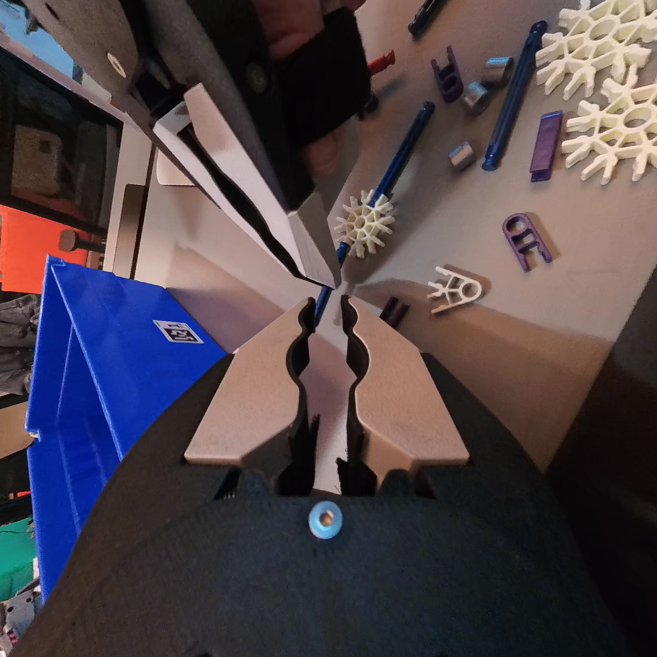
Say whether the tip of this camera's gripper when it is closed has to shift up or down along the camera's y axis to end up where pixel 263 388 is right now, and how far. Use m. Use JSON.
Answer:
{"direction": "down", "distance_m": 0.033}

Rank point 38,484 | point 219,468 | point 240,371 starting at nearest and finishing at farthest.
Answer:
1. point 219,468
2. point 240,371
3. point 38,484

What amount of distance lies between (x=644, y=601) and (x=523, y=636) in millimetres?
82

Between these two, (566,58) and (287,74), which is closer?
(287,74)

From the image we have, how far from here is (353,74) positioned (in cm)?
8.6

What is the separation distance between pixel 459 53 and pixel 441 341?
0.461 feet

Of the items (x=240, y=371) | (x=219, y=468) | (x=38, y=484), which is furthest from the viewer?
(x=38, y=484)

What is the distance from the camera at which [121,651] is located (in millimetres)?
36

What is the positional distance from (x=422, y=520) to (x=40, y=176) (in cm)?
139.5

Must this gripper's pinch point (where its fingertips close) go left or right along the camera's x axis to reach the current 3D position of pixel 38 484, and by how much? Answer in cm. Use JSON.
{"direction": "left", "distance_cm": 28.1}

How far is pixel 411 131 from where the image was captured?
0.14m

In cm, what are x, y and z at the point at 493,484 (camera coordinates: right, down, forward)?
(3.5, 3.3, 5.8)

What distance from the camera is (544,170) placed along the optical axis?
0.347ft

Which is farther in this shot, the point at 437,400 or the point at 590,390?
the point at 590,390

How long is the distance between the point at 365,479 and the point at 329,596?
0.414 feet

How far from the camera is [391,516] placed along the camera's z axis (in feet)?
0.16

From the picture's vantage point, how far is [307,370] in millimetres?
189

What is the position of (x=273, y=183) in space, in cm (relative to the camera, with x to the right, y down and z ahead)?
(-1.7, -4.6, 8.7)

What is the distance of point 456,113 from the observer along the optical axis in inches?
5.28

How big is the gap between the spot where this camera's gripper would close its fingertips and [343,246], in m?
0.04

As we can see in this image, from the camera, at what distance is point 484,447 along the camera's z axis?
6.5cm

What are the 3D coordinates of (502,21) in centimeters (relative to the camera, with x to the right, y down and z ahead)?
(7.7, -13.7, 12.3)

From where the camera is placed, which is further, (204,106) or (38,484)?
(38,484)

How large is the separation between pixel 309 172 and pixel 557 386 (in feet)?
0.41

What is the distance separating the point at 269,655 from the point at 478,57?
208 mm

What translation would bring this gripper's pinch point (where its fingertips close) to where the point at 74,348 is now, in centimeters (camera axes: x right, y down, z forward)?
(-28.3, 3.7, 15.6)

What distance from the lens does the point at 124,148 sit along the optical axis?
0.46m
